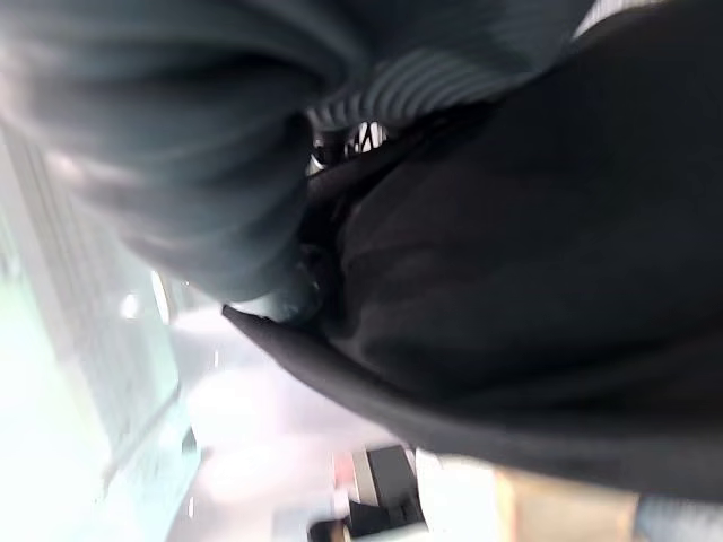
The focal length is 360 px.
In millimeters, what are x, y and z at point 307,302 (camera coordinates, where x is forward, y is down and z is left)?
(100, 4, 10)

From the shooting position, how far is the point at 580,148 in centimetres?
9.1

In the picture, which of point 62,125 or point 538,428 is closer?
point 62,125

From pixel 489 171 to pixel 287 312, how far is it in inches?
2.68

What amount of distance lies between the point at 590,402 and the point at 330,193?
86 millimetres

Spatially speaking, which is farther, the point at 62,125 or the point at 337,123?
the point at 337,123

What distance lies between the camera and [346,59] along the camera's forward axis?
2.43 inches

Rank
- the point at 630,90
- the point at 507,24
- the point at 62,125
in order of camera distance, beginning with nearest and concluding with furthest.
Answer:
the point at 62,125
the point at 507,24
the point at 630,90

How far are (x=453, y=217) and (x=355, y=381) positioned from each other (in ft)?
0.168

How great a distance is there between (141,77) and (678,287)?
0.107 m

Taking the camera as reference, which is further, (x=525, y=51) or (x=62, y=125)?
(x=525, y=51)

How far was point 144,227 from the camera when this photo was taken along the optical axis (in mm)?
65

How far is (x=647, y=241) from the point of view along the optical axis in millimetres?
80

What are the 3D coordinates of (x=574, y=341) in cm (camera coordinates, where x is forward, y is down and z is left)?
(8.0, 1.2, -5.1)

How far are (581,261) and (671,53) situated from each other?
62mm

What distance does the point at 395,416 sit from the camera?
86mm

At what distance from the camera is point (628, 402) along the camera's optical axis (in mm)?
75

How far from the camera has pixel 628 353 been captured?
0.252 ft

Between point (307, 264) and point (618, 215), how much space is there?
0.076 meters

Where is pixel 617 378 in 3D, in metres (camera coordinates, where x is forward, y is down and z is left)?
(0.075, 0.019, -0.057)

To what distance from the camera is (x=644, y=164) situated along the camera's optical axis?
8.5 cm

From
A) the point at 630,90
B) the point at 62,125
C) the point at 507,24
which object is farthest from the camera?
the point at 630,90

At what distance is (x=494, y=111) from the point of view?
0.332 feet
